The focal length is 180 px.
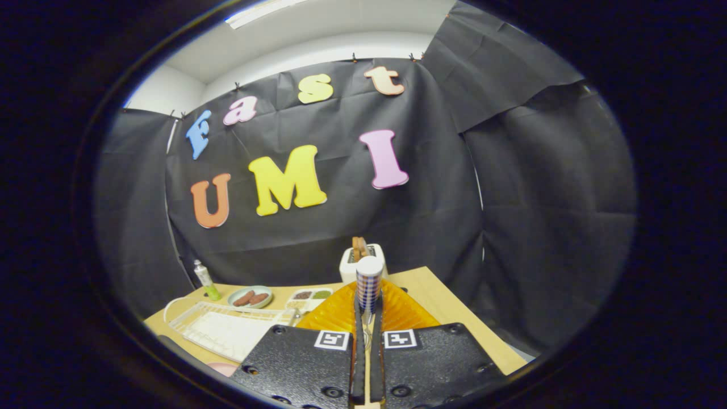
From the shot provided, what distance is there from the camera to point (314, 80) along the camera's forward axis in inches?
30.02

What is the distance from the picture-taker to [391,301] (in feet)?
0.341

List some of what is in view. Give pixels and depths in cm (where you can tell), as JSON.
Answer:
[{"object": "rack", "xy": [221, 329]}, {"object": "orange basket", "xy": [341, 312], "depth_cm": 9.2}, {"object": "spoon", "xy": [297, 313]}]

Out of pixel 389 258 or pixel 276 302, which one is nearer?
pixel 276 302

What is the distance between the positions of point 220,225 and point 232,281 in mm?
356

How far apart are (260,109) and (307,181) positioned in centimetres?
59.6

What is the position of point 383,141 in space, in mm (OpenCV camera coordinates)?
(68, -356, 781)

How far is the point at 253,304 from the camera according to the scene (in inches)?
18.15

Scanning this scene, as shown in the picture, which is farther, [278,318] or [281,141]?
[281,141]

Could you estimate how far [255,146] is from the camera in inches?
28.86

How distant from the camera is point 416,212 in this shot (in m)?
0.797

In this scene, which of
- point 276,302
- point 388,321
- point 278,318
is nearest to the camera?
point 388,321

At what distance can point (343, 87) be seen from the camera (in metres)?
0.787

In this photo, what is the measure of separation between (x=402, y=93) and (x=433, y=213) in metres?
0.748

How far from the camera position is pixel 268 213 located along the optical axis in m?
0.747

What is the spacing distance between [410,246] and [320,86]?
1.082 meters

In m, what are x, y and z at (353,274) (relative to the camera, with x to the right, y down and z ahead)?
(-0.038, 0.186, 0.432)

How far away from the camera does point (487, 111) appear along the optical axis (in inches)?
20.35
